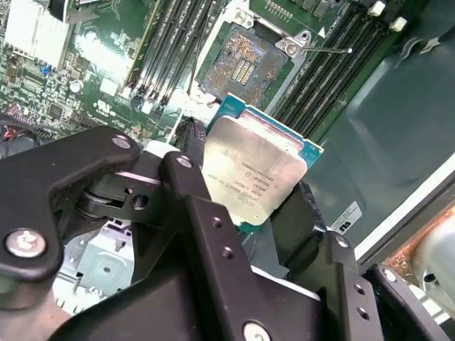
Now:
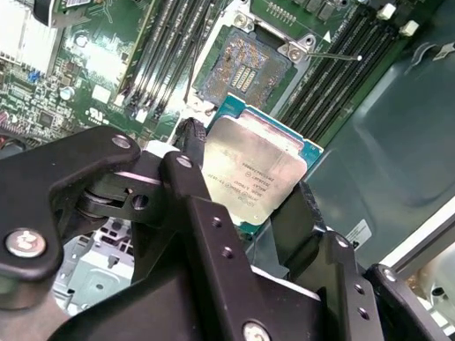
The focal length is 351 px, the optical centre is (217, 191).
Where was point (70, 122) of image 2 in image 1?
[78, 114]
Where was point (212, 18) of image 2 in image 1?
[213, 15]
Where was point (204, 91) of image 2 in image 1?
[206, 84]
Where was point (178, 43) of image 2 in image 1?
[182, 38]
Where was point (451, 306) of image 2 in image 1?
[443, 292]
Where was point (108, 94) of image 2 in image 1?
[115, 87]
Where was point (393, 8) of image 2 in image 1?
[383, 5]
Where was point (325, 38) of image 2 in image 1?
[320, 33]
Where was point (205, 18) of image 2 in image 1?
[207, 14]
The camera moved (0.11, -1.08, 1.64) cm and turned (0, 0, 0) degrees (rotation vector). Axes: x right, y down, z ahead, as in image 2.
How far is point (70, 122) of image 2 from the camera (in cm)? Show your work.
Match in image 1: (78, 114)
Lens distortion: small
With the camera's turn undone = (78, 114) rotated by (0, 0, 0) degrees = (78, 114)
Shift in x = 78 - 70 = 8 px, too small to triangulate
Depth ≈ 30.3 cm
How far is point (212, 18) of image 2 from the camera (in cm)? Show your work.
Match in image 1: (213, 15)
Lens distortion: small
With the camera's turn undone = (213, 15) rotated by (0, 0, 0) degrees = (213, 15)
Shift in y = 15 - 18 = -3 px, too small to triangulate
Depth ≈ 25.1 cm
